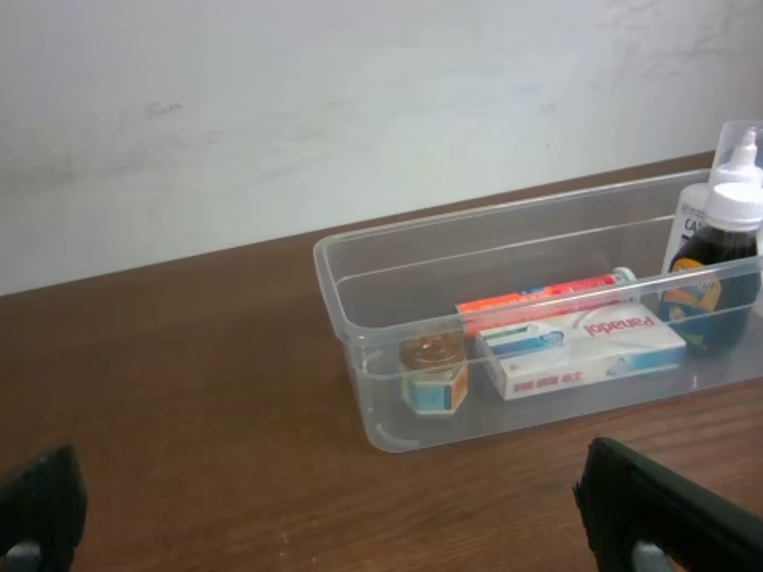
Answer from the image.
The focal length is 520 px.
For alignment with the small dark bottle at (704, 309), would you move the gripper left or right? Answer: right
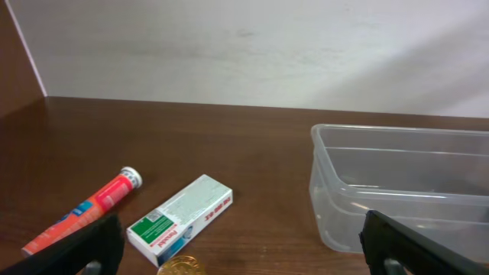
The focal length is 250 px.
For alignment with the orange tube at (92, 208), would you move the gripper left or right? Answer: left
